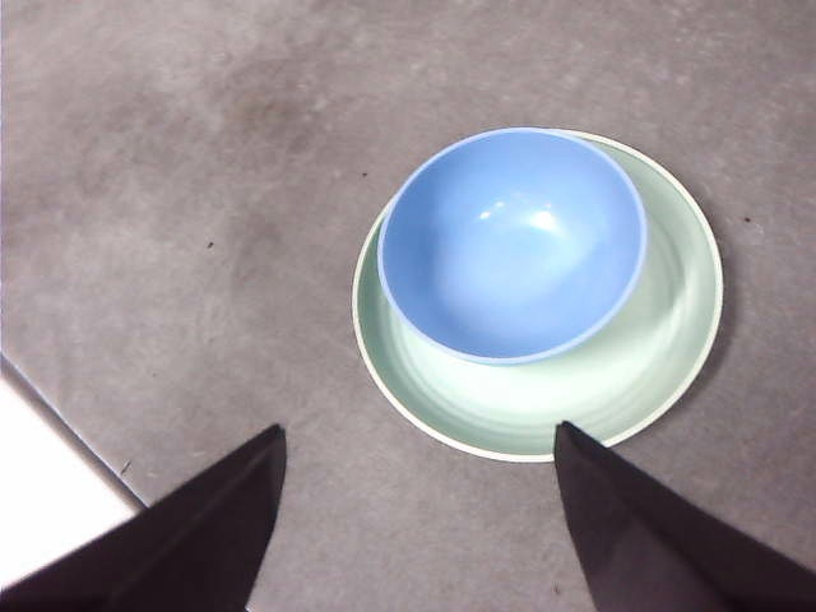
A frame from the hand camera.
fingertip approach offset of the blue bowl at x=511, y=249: 0.240 m
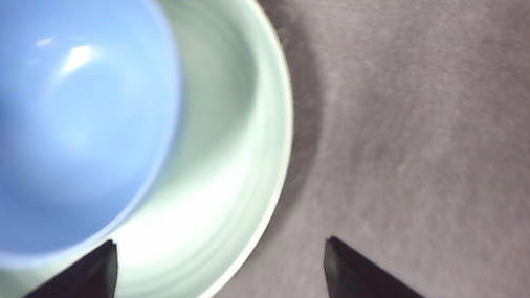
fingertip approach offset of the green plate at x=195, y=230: 0.098 m
